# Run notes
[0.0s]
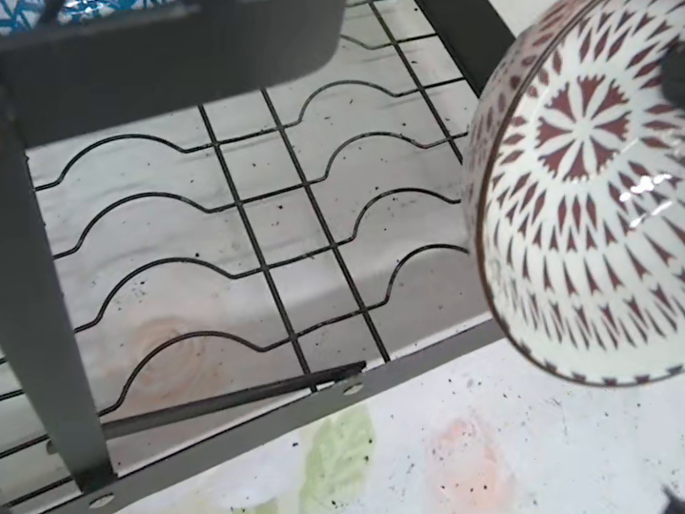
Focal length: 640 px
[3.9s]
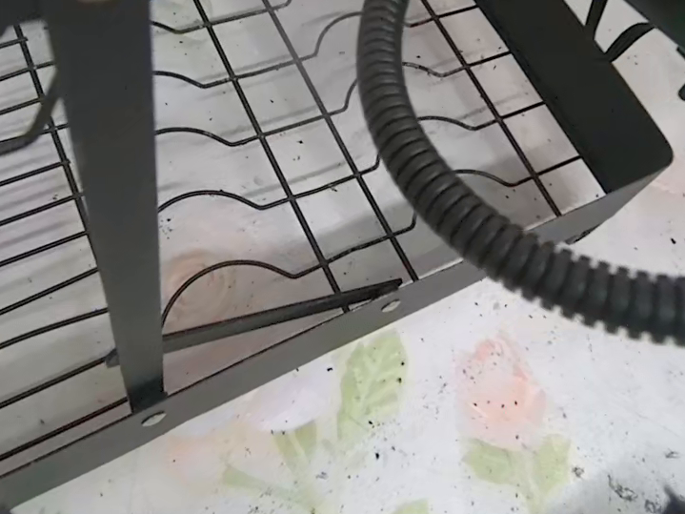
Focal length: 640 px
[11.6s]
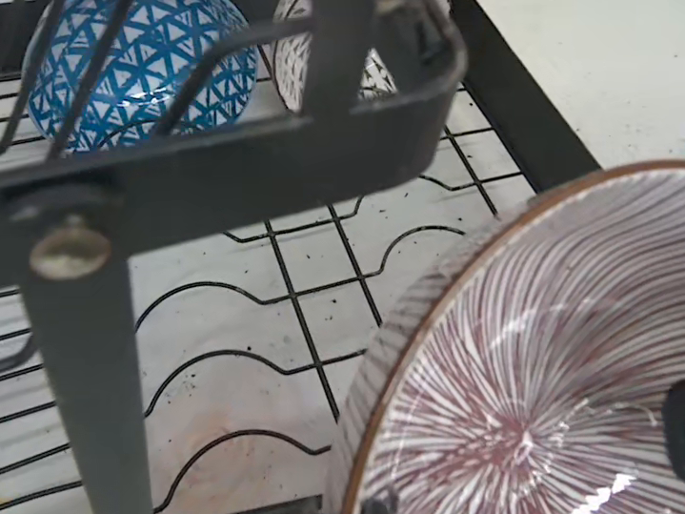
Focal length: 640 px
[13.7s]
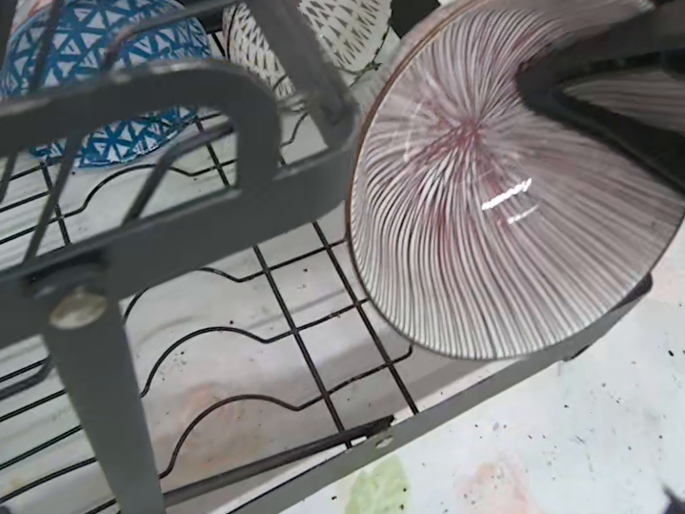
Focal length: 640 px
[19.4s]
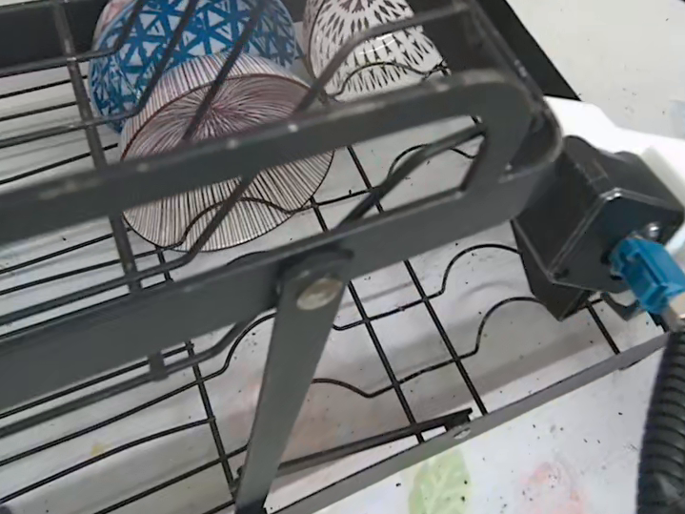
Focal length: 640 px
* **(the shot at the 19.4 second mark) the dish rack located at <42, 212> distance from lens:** 6.6 cm
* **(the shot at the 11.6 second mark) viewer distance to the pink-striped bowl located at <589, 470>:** 14.6 cm
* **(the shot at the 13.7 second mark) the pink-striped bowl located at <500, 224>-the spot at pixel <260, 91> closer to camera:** The spot at pixel <260, 91>
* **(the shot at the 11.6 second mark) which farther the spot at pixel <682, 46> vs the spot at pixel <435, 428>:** The spot at pixel <682, 46>
